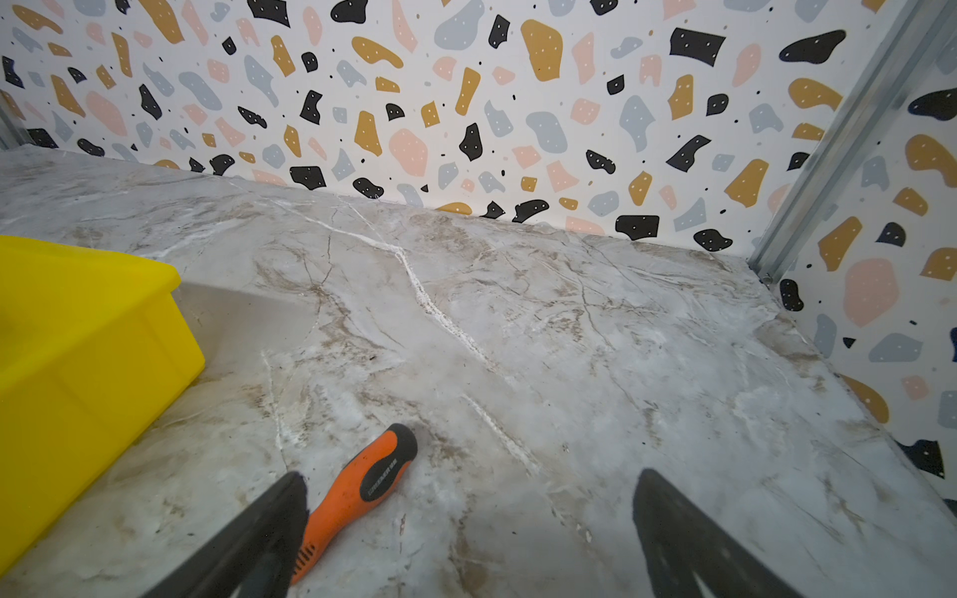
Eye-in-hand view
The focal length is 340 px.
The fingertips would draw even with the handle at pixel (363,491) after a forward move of 5 centimeters.
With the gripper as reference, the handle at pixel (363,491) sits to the left.
